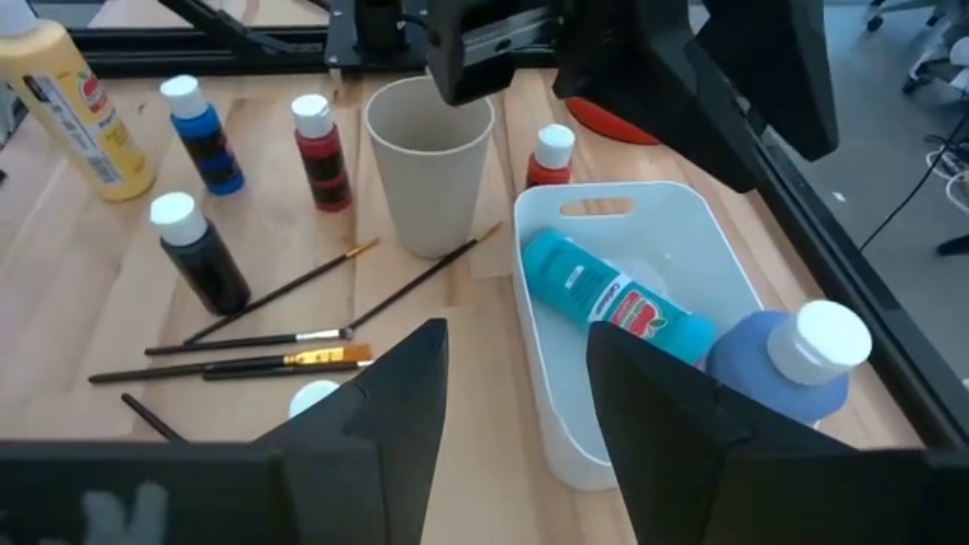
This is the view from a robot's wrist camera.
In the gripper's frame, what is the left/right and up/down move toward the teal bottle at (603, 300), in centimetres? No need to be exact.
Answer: 7 centimetres to the right, 8 centimetres down.
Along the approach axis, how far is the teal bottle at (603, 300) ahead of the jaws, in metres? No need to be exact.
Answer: 0.21 metres.
